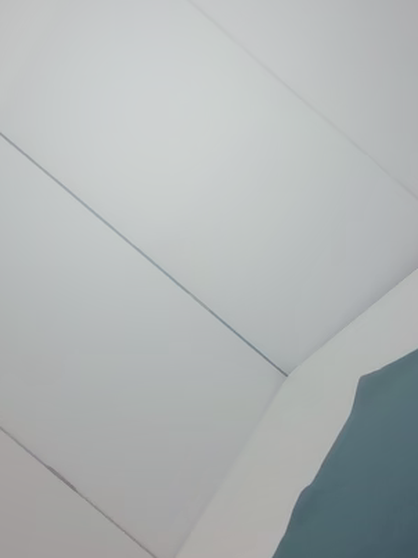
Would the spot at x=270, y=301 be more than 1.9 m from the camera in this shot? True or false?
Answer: False
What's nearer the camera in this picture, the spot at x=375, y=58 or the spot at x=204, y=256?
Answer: spot at x=375, y=58
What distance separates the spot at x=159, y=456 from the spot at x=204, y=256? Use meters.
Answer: 0.310
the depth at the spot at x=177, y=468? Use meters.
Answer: 1.141
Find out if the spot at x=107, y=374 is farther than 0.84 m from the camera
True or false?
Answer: True
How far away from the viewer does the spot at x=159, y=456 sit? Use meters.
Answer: 1.137
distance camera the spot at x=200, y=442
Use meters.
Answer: 1.182
